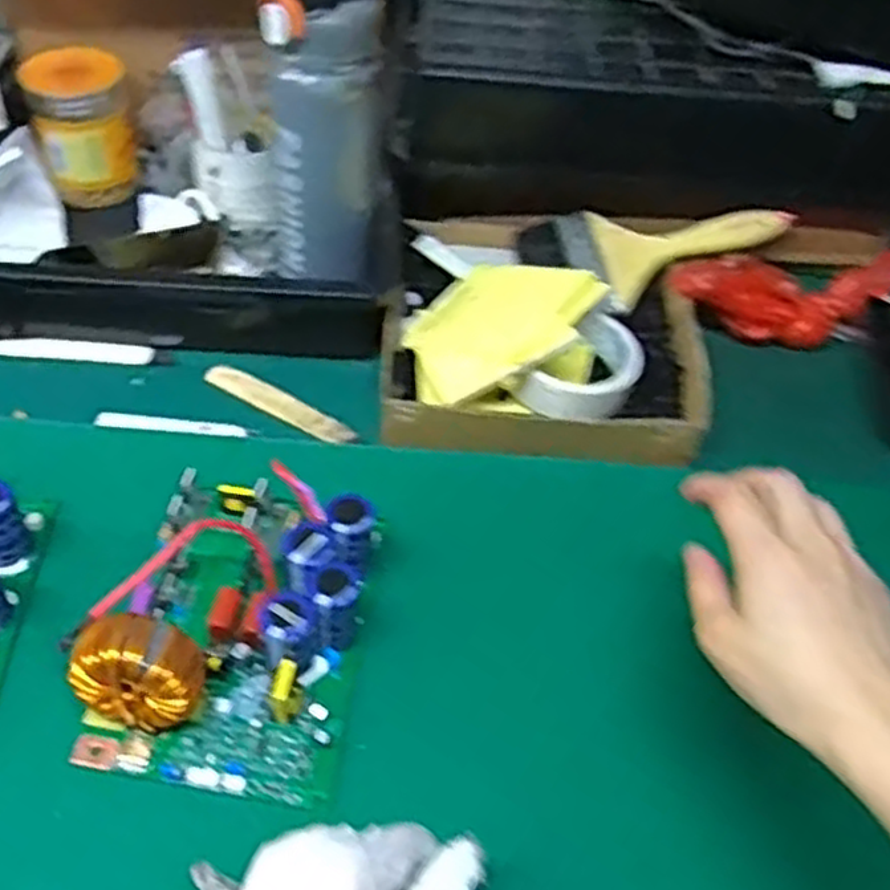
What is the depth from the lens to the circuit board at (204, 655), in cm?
49.5
